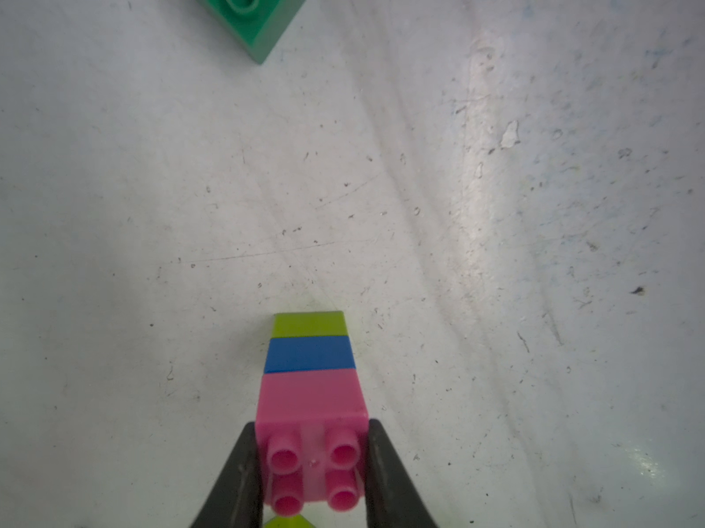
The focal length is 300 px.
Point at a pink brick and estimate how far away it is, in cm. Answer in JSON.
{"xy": [312, 409], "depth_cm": 8.3}
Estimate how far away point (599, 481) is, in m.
0.17
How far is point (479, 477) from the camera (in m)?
0.17
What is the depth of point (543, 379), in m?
0.15
